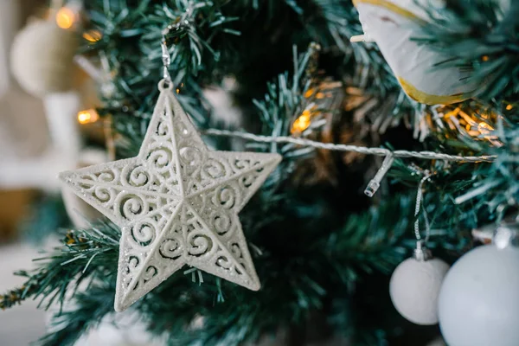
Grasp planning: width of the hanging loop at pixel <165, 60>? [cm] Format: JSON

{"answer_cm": 0.4}

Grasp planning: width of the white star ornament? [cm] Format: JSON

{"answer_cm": 8.8}

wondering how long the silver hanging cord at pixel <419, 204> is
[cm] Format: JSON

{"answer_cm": 4.2}

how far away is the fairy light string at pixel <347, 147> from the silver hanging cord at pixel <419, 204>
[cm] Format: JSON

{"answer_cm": 4.4}

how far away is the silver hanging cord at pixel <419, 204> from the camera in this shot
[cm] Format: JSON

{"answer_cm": 32.1}

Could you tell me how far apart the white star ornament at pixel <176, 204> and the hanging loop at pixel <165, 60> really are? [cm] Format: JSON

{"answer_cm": 7.1}

